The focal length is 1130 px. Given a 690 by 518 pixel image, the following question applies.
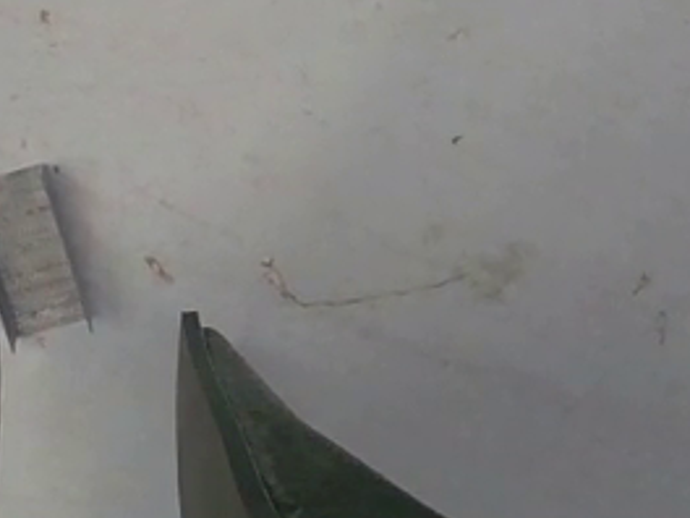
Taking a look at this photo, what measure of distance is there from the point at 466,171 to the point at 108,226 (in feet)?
0.178

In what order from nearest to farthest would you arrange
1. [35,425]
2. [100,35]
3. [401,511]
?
1. [401,511]
2. [100,35]
3. [35,425]

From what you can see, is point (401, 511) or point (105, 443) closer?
point (401, 511)

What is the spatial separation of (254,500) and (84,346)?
9.2 cm

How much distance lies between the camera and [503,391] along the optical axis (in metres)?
0.193

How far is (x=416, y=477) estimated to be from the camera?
0.642 ft

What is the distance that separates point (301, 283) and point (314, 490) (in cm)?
8.7

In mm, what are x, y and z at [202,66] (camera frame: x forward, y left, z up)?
(161, 21, 28)

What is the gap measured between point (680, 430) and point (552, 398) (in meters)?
0.023

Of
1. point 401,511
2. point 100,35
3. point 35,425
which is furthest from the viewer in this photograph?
point 35,425

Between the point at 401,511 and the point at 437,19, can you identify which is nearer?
the point at 401,511

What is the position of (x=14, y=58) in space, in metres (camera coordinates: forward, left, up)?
(0.154, 0.047, 0.028)

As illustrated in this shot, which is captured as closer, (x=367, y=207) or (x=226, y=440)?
(x=226, y=440)

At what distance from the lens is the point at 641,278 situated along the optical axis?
0.191m

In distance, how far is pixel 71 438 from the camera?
17.9 centimetres

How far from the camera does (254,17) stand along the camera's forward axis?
160mm

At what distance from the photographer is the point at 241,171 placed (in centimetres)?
16.9

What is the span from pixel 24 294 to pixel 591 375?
0.092m

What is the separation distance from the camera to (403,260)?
18.0 cm

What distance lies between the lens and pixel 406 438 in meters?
0.192

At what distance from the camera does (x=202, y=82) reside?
0.162m

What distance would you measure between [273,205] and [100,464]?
52 millimetres

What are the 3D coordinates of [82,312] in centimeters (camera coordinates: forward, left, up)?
(17.1, 4.1, -0.8)
